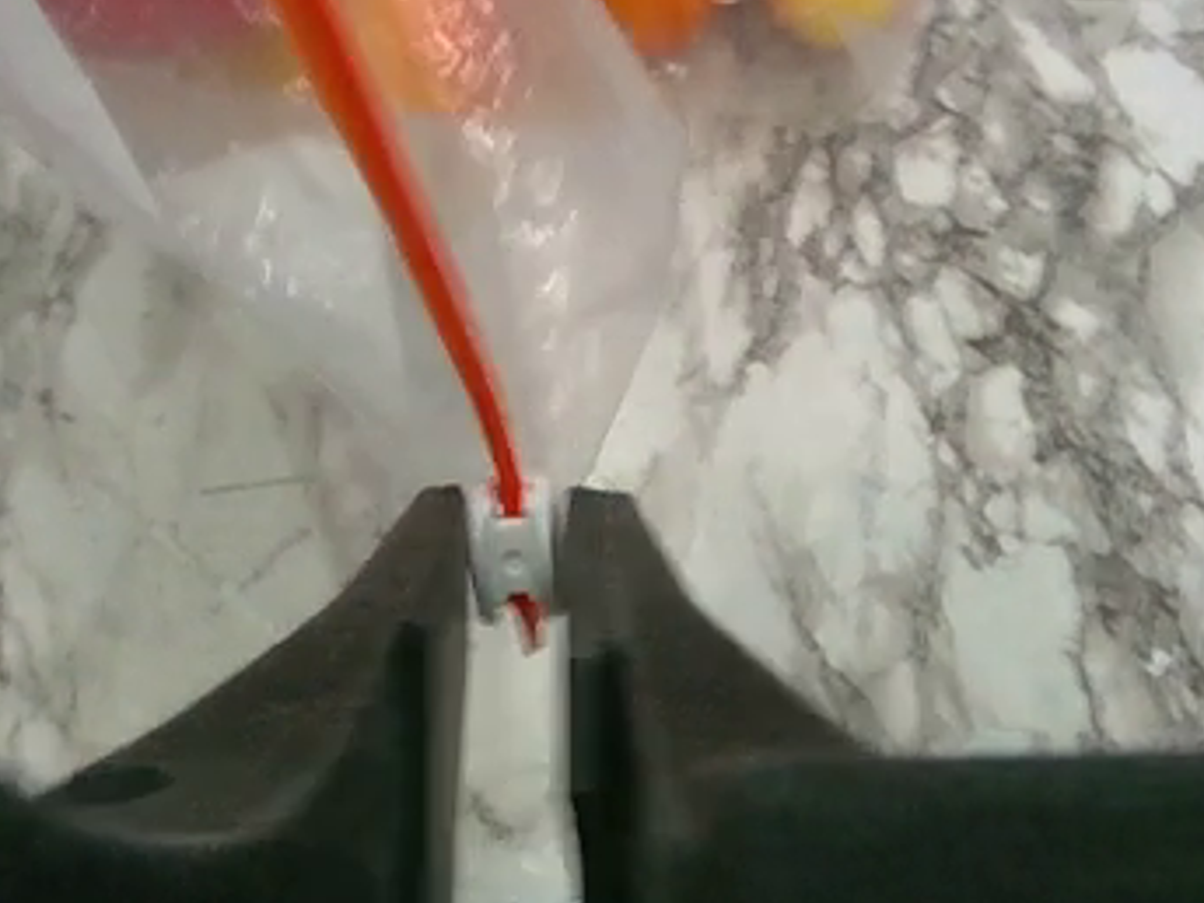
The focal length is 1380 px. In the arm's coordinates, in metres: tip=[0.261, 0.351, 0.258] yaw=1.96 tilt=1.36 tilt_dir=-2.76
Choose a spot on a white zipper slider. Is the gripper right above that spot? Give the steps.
White zipper slider: pixel (516, 551)
Spot straight below the gripper: (520, 511)
Offset right in the image ≈ 0.000 m
Offset up in the image ≈ -0.006 m
Image right, in the arm's axes = (cos(yaw), sin(yaw)) = (cos(1.96), sin(1.96)) = (-0.379, 0.925)
Image up, in the arm's axes = (-sin(yaw), cos(yaw)) = (-0.925, -0.379)
Move = offset right · image right + offset up · image up = 0.000 · (-0.379, 0.925) + (-0.006) · (-0.925, -0.379) = (0.006, 0.002) m
Target = tip + move = (0.261, 0.351) + (0.006, 0.002) = (0.267, 0.353) m
Length of the move = √(0.006² + 0.002²) = 0.006 m
Lined up (within 0.02 m)? 0.006 < 0.02, so yes
